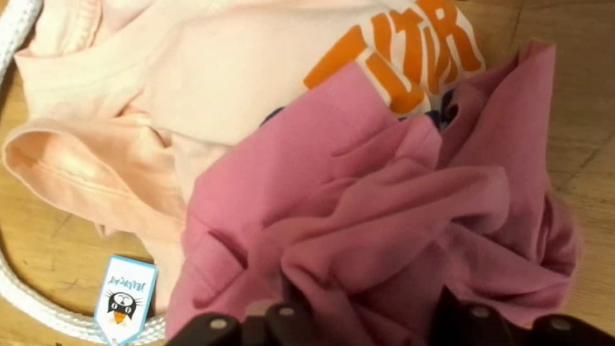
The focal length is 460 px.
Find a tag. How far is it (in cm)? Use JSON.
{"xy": [124, 300], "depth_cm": 27.4}
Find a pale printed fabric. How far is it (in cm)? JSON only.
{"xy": [221, 74], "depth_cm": 19.2}
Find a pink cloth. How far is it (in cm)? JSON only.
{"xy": [370, 205], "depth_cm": 13.7}
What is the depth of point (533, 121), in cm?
15.2
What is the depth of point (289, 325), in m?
0.119
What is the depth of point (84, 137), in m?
0.229
